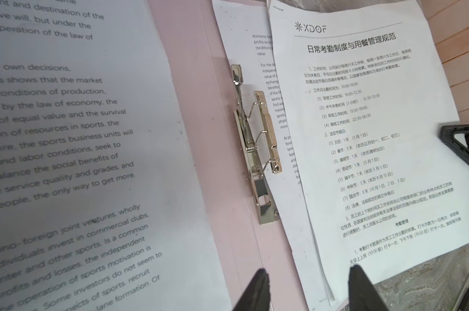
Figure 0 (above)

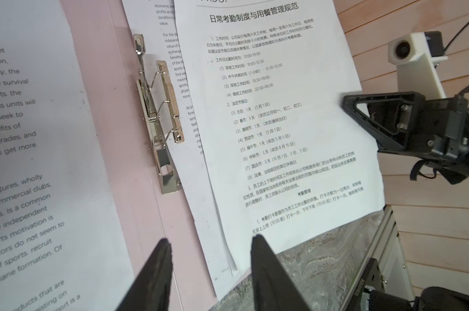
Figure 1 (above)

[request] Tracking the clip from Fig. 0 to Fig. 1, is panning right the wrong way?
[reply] Yes.
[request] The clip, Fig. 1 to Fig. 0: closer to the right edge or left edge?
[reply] Right edge.
